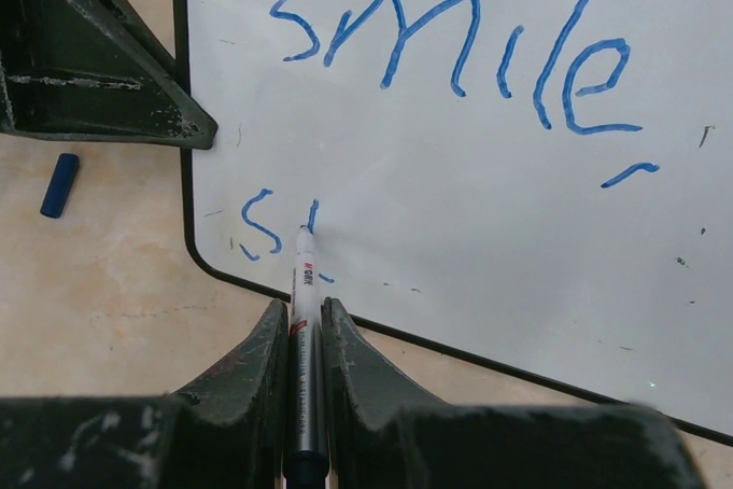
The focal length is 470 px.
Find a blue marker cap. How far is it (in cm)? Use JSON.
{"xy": [69, 163], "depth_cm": 29.3}
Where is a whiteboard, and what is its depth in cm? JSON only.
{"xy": [513, 128], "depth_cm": 17.1}
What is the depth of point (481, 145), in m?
0.177
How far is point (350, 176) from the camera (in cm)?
20.0
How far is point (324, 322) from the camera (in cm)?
12.5
